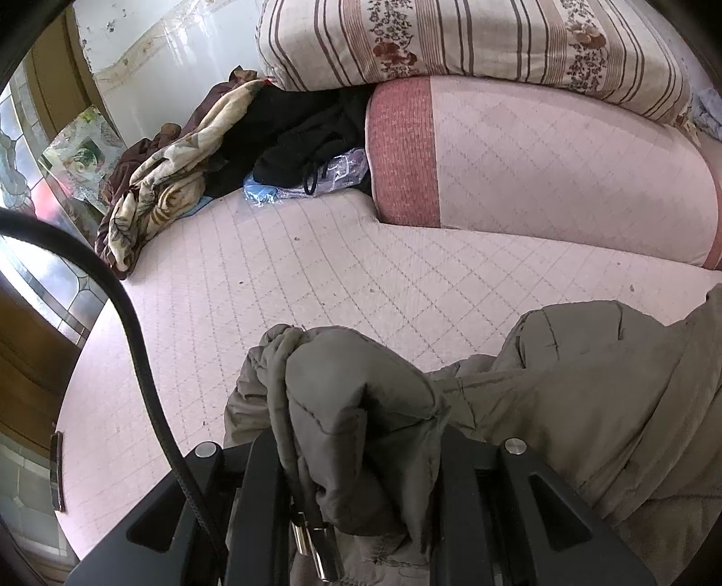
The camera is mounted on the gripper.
Prompt: Estimate the distance from the camera to the spot at (177, 189).
Response: The depth is 17.1 inches.

Prompt: What's nearer the camera in this picture, the spot at (471, 108) or the spot at (204, 138)?
Response: The spot at (471, 108) sits closer.

Prompt: Which is more close to camera, the spot at (350, 263) or the spot at (276, 206)?
Response: That's the spot at (350, 263).

Prompt: I want to know how far the spot at (161, 165) is from the camera.
Response: I'd say 15.5 inches.

Prompt: What is the depth value of the spot at (333, 109)?
Response: Around 16.0 inches.

